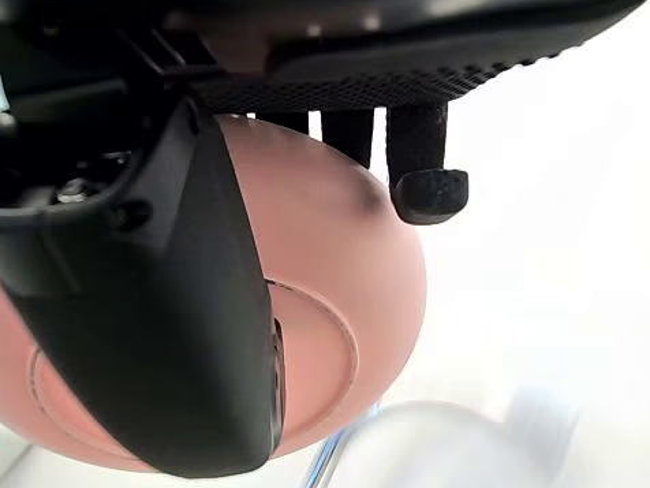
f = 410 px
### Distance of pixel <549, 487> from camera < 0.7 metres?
yes

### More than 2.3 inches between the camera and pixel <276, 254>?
yes

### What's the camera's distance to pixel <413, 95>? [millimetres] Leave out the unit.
76

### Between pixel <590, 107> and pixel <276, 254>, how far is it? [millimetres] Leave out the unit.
400

